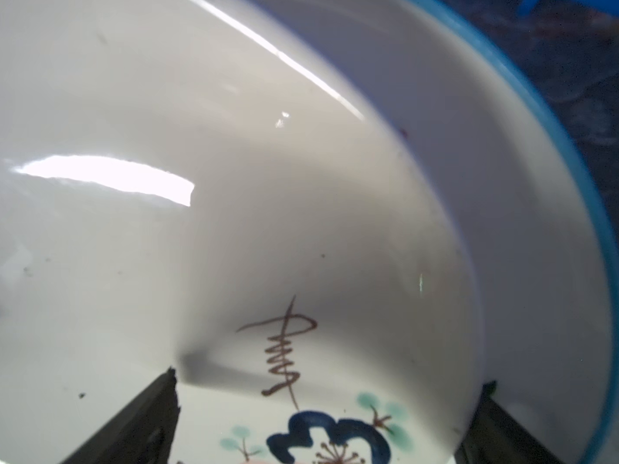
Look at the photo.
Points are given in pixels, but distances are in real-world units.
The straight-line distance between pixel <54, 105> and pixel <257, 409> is 96 mm.
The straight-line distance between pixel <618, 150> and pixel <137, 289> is 142 mm.
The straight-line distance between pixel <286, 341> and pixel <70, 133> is 76 mm.
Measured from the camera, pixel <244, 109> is 64 mm away.
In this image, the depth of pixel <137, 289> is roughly 88 mm.
